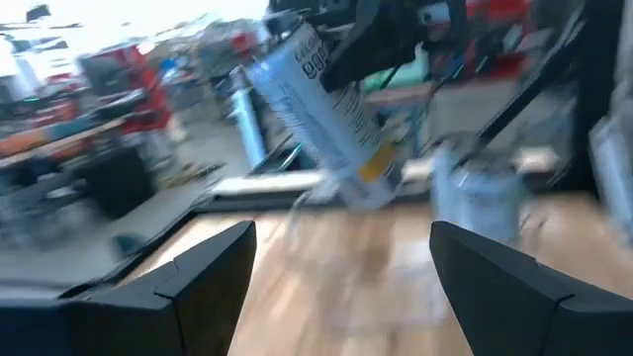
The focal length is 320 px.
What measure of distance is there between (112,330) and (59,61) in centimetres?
484.5

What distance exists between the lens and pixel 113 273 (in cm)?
53.6

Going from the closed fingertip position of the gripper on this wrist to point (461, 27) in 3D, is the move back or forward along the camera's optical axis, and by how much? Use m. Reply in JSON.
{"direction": "forward", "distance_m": 0.112}

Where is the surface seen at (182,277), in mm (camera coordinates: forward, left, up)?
(67, 28, -20)

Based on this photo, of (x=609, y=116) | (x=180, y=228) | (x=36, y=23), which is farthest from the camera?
(x=36, y=23)

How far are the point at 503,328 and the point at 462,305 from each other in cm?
1.7

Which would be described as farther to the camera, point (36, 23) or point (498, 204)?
point (36, 23)

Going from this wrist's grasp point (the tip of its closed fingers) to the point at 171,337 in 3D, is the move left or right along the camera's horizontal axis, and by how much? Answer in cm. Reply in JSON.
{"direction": "left", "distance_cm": 3.7}

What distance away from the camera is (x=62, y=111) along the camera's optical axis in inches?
136.38

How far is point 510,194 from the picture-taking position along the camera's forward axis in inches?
10.54

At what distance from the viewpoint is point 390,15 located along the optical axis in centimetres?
22.4

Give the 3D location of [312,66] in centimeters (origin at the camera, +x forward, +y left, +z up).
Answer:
(22.1, 0.5, 7.9)

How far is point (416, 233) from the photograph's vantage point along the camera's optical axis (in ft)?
1.57

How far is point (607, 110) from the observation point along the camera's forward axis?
41.4 centimetres

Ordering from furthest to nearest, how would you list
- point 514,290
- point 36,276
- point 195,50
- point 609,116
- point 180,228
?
point 195,50, point 36,276, point 180,228, point 609,116, point 514,290

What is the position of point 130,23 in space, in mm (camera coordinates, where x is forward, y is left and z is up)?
(4067, 2419, 2020)

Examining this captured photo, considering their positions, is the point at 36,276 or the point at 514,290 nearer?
the point at 514,290

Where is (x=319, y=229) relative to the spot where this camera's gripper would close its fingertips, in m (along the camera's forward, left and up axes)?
(0.440, 0.008, -0.065)

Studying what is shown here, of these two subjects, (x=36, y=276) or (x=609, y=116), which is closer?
(x=609, y=116)

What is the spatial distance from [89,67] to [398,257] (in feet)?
14.85

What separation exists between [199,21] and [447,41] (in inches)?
200.93

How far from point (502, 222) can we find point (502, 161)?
0.05m

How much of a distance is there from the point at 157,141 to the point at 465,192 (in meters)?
4.80

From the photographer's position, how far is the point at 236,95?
2.44 m

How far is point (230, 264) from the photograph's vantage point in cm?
8.4

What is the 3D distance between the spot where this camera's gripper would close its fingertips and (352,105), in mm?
152

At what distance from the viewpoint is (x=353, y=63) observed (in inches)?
9.04
